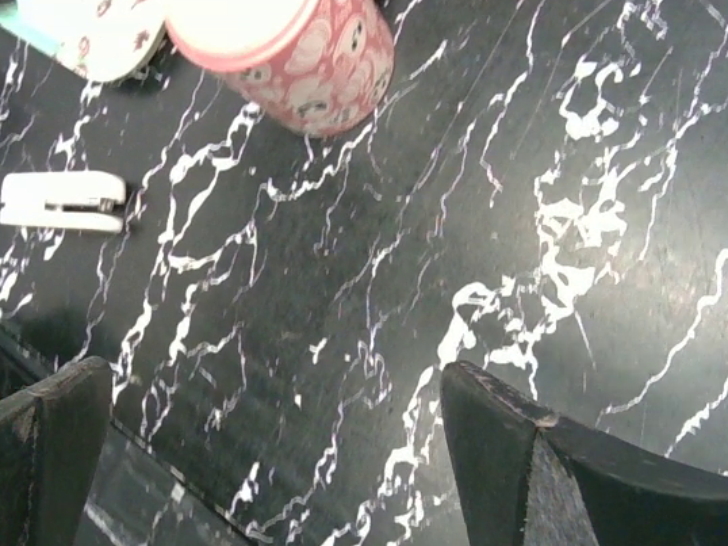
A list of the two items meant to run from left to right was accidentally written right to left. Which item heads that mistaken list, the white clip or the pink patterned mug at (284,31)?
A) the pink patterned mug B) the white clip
A
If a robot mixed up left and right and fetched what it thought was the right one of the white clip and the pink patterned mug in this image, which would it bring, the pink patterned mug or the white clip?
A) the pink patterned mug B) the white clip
B
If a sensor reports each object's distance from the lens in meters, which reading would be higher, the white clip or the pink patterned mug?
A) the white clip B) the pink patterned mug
A
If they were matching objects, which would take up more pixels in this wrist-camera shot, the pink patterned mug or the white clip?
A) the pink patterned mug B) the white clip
A
